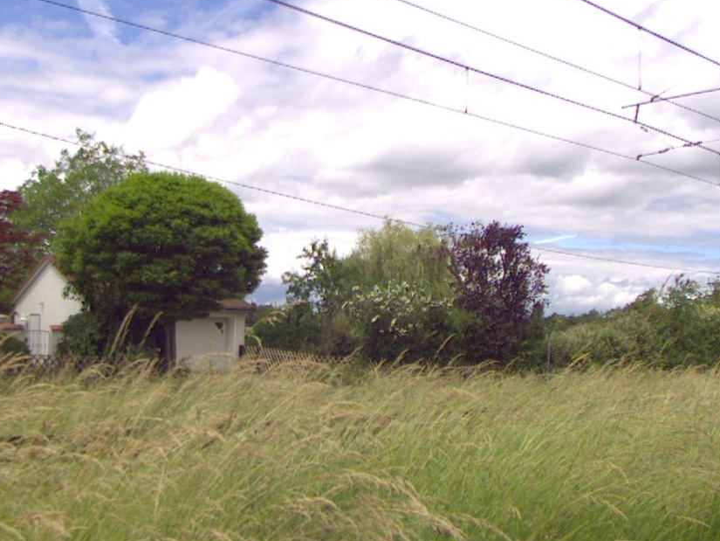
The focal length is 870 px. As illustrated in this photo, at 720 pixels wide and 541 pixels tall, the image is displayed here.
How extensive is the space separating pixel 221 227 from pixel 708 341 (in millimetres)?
32307

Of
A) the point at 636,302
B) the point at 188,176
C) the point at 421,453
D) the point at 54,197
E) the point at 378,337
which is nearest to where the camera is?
the point at 421,453

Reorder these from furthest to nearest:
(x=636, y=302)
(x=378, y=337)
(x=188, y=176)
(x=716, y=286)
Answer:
(x=716, y=286)
(x=636, y=302)
(x=378, y=337)
(x=188, y=176)

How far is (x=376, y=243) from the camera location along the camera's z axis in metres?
71.4

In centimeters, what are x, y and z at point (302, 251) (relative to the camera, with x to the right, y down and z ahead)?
(-243, -76, 3607)

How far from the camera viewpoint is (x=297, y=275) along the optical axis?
36591 millimetres

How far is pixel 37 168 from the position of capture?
43.0m

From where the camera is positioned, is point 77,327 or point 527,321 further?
point 527,321

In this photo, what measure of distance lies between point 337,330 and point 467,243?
6.87 m

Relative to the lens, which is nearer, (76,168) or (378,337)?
(378,337)

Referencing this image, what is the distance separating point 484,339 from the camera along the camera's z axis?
3345 centimetres

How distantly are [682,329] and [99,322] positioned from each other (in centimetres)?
3118

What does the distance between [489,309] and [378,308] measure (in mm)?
5406

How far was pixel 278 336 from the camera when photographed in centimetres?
3953

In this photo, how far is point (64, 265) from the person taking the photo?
2749 centimetres

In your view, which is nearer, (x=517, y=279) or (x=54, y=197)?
(x=517, y=279)

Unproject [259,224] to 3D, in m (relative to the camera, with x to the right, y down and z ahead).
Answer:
(-3.02, -1.31, 25.77)

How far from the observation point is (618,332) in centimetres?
4076

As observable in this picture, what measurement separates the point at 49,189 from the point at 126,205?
59.8 feet

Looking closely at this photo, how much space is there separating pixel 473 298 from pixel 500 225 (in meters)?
3.20

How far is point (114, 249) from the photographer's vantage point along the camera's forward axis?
2381cm

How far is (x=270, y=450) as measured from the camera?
5.26 metres

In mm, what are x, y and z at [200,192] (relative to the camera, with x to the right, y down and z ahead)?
(-4422, -2060, 23760)
